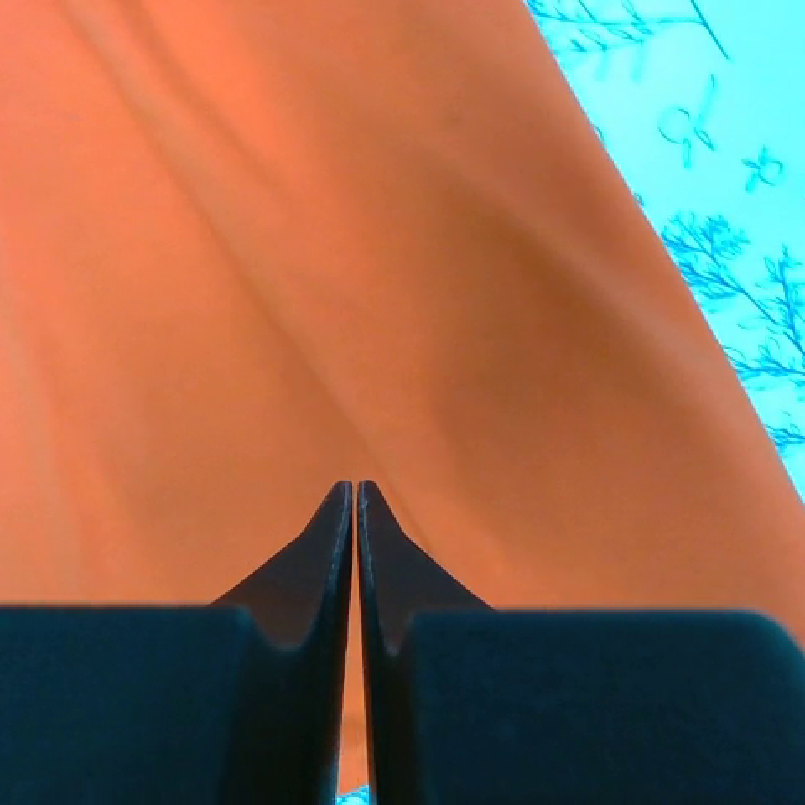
the orange cloth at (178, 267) horizontal side vs hand	Left.
the orange cloth forward offset from the gripper tips along the gripper's axis	8.8 cm.
